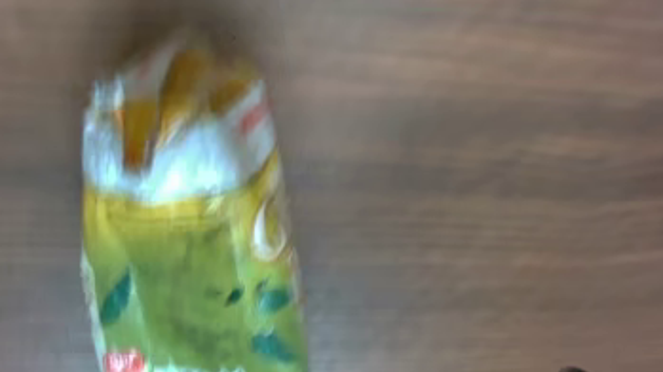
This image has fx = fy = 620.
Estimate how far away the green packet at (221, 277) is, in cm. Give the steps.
Real size ≈ 5.6 cm
Edges: (87, 294), (296, 268)
Apparent size = sqrt((296 - 87)^2 + (294 - 268)^2) = 211 px
Distance = focal length * real size / apparent size = 620 * 5.6 / 211 = 16.5 cm
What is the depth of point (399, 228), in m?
0.215
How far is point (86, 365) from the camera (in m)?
0.218
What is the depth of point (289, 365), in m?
0.167
